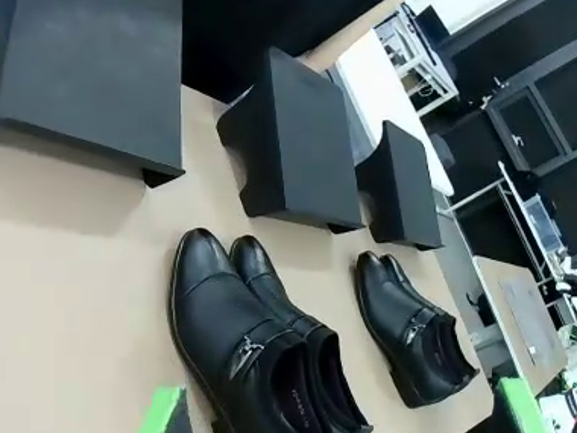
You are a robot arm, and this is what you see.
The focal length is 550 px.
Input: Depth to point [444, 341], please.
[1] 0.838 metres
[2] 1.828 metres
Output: [1]
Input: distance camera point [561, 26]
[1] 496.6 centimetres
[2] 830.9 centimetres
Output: [1]
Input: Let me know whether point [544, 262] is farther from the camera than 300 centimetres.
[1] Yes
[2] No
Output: [1]
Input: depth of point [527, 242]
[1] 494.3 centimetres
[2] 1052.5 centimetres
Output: [1]
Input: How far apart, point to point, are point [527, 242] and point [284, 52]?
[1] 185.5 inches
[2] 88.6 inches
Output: [1]
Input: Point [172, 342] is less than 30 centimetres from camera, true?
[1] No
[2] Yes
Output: [1]
